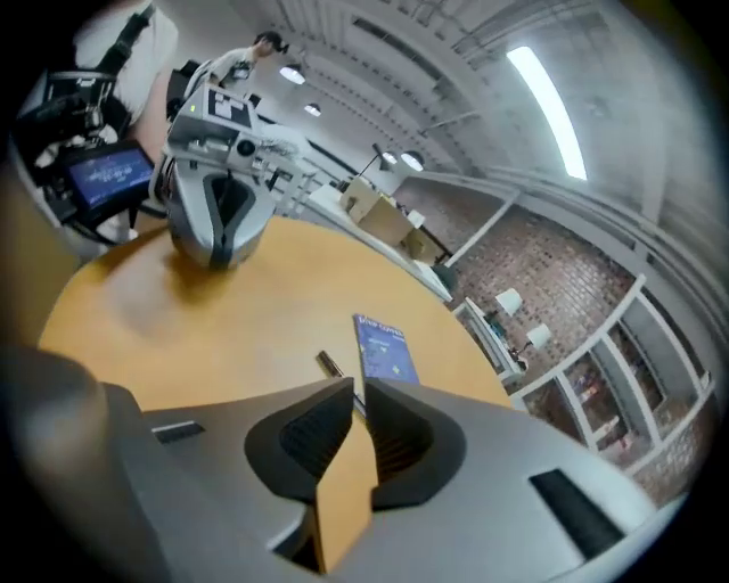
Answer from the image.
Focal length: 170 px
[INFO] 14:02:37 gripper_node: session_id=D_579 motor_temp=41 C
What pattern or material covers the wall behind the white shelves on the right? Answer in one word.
Brick
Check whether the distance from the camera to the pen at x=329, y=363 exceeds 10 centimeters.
Yes.
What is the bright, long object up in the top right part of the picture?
It is a long ceiling light that is switched on.
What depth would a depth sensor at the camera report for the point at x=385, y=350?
21.9 centimeters.
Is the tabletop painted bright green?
No, it's a yellowish-orange wood colour.
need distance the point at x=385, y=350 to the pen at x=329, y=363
9.0 centimeters.
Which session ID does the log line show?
D_579
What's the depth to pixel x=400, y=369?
20.9 centimeters.
